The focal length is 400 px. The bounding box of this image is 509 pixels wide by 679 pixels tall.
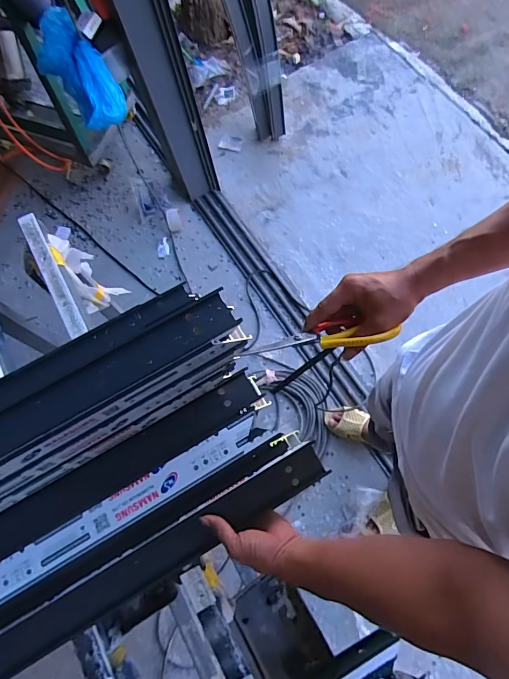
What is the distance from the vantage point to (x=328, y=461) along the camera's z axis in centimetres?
132.9

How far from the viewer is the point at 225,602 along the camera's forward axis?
592mm

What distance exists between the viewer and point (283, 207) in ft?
5.535

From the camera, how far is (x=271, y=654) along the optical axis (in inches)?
24.28

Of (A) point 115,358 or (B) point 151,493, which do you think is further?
(B) point 151,493

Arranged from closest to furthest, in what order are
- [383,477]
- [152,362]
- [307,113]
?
1. [152,362]
2. [383,477]
3. [307,113]

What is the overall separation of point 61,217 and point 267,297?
0.917 m

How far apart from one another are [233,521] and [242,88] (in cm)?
185.6

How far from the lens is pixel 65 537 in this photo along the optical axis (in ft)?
1.833

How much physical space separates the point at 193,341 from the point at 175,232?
1.225 metres

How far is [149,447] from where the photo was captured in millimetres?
655

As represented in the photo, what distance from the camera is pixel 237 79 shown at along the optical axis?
1.815 meters

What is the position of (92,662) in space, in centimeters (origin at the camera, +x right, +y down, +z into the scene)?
(-21.8, 43.7, 55.6)

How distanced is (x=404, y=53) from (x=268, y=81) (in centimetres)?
79.9

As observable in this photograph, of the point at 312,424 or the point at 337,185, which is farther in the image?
the point at 337,185

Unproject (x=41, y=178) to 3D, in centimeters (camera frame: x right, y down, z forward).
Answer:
(-89.9, -68.4, 174.0)

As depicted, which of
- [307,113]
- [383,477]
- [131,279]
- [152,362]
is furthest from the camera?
[307,113]

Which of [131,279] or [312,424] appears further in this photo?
[131,279]

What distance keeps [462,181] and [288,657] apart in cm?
167.6

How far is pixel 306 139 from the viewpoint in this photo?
1747 millimetres

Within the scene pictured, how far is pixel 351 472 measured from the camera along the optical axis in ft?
4.254

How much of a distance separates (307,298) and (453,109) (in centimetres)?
103.8

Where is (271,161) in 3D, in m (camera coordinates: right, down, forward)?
(0.075, -0.769, 1.743)
